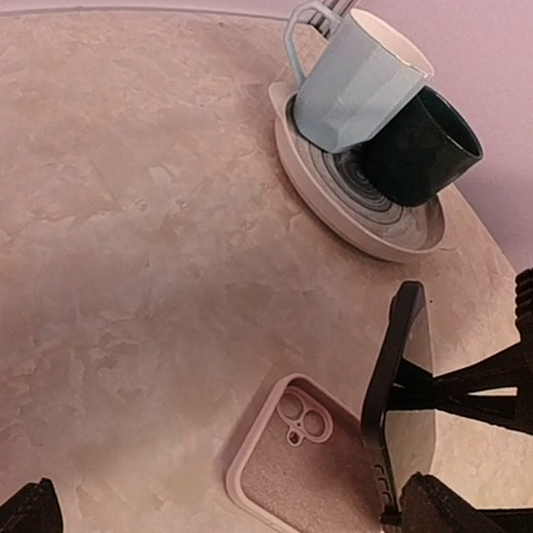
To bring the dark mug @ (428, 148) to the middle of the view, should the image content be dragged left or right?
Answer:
Left.
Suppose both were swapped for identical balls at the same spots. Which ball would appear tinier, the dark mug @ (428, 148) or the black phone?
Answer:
The dark mug.
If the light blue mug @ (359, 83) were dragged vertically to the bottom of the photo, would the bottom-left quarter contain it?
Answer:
No.
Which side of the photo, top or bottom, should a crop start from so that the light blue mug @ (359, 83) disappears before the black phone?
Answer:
Top.
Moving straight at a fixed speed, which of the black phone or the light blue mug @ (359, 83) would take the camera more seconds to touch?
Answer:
The light blue mug.
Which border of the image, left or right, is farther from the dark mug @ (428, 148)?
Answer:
Left.
